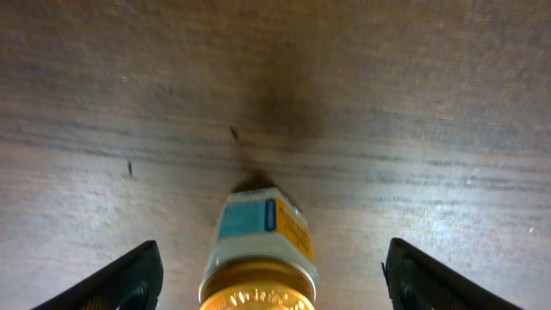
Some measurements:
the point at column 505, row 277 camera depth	6 in.
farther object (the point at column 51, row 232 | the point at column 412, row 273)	The point at column 51, row 232.
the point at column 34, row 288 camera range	6 in.
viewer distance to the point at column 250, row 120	4 in.
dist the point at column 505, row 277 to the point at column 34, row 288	10 in.
